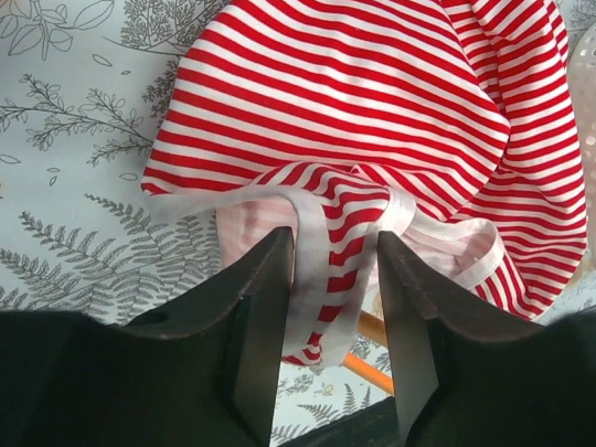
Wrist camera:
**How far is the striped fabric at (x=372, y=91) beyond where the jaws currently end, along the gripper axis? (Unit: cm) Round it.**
10 centimeters

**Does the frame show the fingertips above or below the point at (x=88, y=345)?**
above

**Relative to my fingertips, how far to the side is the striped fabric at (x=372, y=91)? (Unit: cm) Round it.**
2 centimeters right

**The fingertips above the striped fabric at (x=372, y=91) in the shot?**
no

